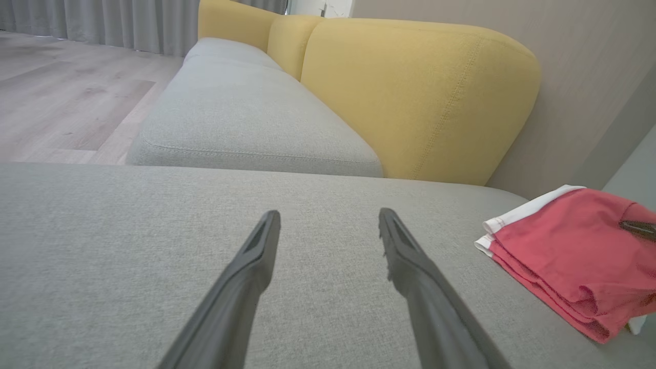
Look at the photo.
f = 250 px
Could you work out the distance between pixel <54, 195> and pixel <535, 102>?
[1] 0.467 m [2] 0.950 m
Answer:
2
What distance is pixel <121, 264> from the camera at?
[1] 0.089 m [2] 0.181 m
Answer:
2
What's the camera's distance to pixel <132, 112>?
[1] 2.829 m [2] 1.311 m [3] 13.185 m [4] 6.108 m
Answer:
2
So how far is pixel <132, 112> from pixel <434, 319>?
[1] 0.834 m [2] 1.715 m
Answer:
2
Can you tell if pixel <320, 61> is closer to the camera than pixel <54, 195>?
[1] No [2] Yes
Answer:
1
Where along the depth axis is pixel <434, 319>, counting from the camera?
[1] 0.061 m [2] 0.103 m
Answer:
1
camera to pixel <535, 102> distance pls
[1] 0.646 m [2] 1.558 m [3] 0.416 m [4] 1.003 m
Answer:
1
